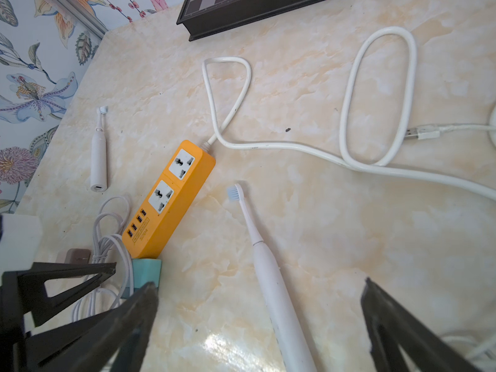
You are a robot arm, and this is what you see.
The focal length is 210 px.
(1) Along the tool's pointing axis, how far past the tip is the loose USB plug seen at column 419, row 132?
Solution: Moving straight along its axis, the tool tip reaches the level of the loose USB plug seen at column 419, row 132 after 136 millimeters.
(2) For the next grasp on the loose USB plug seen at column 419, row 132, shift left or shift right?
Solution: To reach the loose USB plug seen at column 419, row 132, the hand has to go right.
